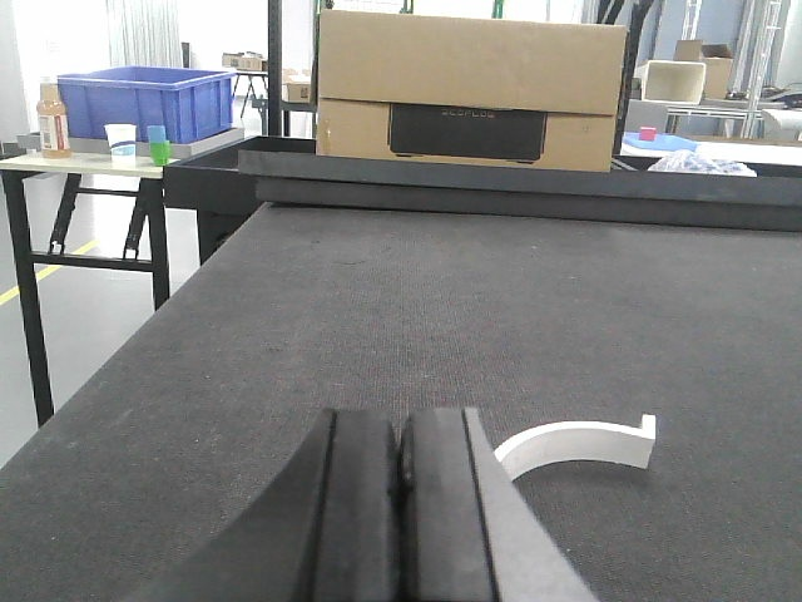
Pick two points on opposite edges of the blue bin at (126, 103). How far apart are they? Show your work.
Physical size ≈ 43.1 cm
Edge pixels: (63, 100), (231, 109)
Size in the image = √((231 - 63)² + (109 - 100)²) = 168 px
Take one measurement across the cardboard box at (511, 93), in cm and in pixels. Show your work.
Physical size ≈ 45.2 cm
Edge pixels: (318, 83), (618, 99)
Size in the image = √((618 - 318)² + (99 - 83)²) = 300 px
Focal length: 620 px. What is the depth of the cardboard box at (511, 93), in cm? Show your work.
Depth = focal length × physical size / size in the image = 620 × 45.2 / 300 = 93.4 cm
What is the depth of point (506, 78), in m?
0.923
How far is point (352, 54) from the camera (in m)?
0.918
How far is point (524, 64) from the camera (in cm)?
91.8
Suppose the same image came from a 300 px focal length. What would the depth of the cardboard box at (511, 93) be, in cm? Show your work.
Depth = focal length × physical size / size in the image = 300 × 45.2 / 300 = 45.2 cm
